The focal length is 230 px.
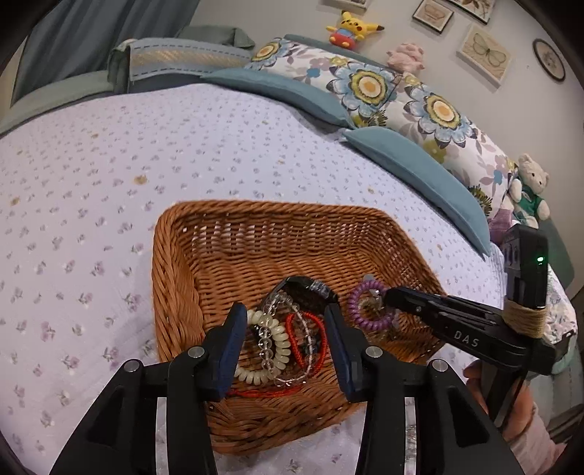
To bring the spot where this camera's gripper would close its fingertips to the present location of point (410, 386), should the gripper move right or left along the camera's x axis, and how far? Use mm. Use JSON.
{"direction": "right", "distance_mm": 45}

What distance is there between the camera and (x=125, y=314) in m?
0.145

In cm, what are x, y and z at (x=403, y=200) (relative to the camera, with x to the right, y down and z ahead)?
(30.9, -13.4, 53.5)

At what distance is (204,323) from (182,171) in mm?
236

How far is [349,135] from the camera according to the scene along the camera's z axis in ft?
2.039

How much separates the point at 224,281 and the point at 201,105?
59.8 cm

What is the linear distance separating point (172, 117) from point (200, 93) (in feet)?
1.019

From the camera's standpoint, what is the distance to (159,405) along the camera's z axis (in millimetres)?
112

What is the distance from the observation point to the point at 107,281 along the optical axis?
15.4 cm

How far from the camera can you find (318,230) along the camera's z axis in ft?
0.830

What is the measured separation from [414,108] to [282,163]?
0.668 m

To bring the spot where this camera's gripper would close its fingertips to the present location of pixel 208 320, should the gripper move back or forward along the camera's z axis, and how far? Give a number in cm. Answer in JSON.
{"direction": "forward", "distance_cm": 4.0}

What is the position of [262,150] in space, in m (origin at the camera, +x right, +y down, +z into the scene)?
(-0.053, -0.209, 0.441)

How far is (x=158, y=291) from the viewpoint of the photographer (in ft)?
0.394

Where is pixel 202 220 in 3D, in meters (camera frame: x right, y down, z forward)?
(-0.074, -0.026, 0.187)

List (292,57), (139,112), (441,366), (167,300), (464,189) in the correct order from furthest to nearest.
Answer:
(292,57), (464,189), (139,112), (167,300), (441,366)

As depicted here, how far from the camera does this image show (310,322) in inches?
6.60

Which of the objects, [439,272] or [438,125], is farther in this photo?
[438,125]

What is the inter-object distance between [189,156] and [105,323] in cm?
29.3

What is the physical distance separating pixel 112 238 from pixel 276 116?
60.1 cm

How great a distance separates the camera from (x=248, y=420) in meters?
0.097

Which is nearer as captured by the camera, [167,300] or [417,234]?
[167,300]

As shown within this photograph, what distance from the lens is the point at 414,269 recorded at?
254 mm

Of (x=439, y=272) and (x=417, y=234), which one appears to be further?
(x=417, y=234)

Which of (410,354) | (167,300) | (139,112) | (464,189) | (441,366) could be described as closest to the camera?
(441,366)

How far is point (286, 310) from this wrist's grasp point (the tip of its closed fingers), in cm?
3.9

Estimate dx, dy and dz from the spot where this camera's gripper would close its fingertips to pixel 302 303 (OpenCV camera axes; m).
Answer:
(0.012, 0.008, 0.045)
